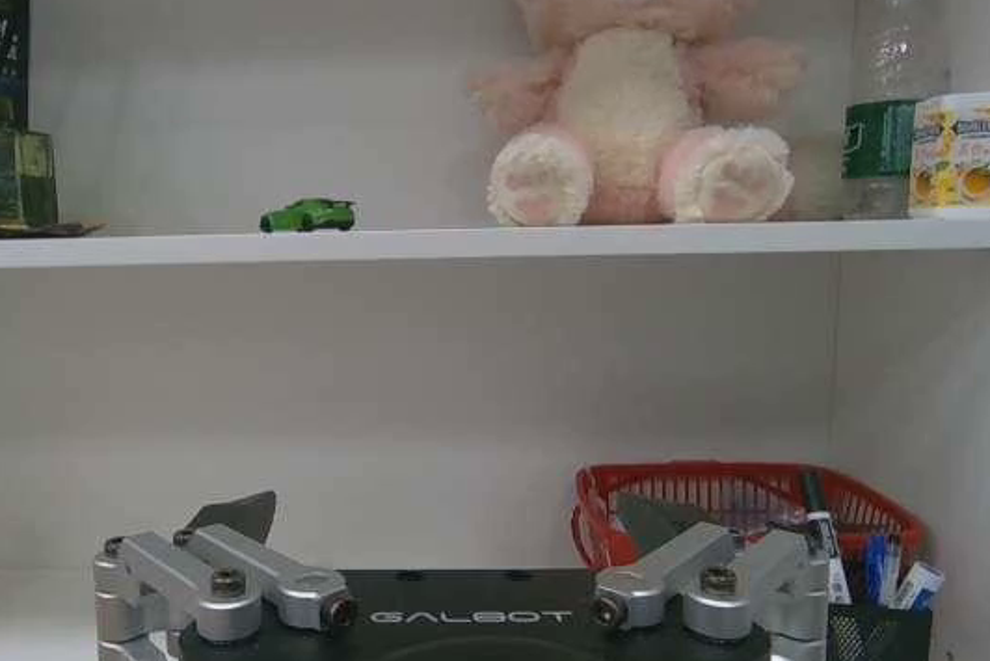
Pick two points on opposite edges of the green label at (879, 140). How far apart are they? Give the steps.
True span ≈ 5.2 cm
Edges: (879, 103), (879, 175)
Span in the image = 175 − 103 = 72 px
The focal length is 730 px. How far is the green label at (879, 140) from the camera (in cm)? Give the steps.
Depth = focal length × true span ÷ span in the image = 730 × 5.2 ÷ 72 = 52.7 cm
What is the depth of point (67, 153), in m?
0.710
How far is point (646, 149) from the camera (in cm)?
53.0
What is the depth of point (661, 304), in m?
0.693
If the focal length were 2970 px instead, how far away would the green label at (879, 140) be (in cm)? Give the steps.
Depth = focal length × true span ÷ span in the image = 2970 × 5.2 ÷ 72 = 214.5 cm
